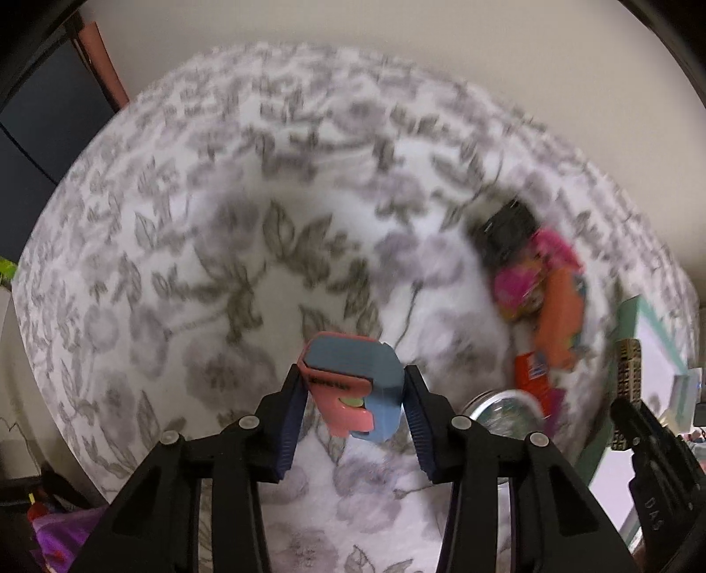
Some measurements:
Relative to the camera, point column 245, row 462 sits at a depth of 2.4 inches.
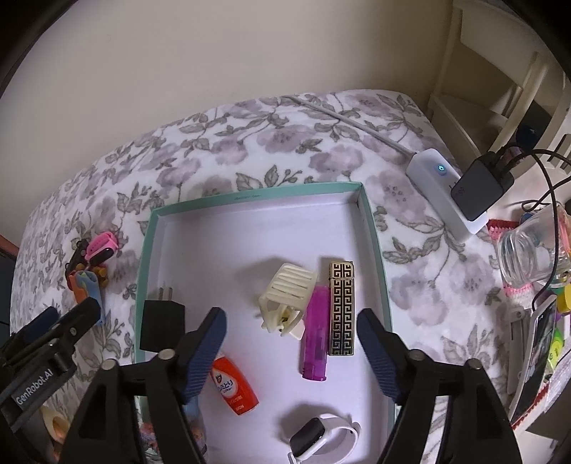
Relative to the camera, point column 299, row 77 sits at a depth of 11.6 inches.
